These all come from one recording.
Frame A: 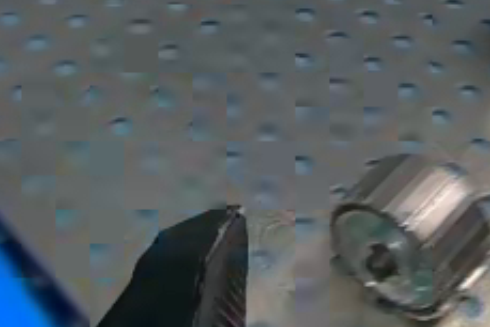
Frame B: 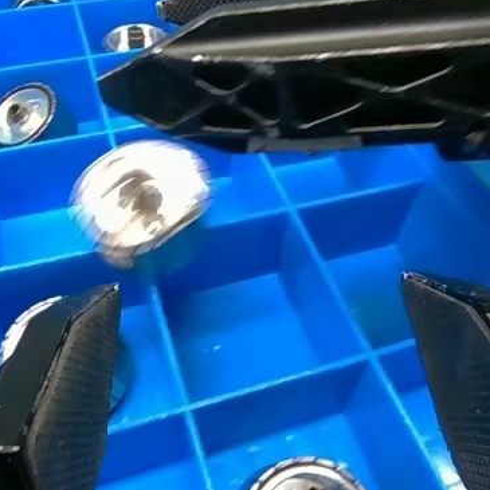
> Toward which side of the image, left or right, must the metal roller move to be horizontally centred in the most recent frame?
right
